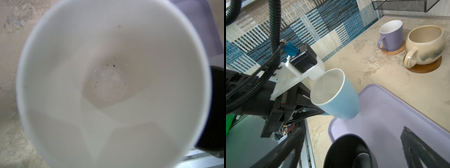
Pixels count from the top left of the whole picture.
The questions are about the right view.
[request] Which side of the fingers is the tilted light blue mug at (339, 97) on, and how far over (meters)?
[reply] Left by 0.02 m.
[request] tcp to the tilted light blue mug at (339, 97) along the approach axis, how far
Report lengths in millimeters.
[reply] 88 mm.
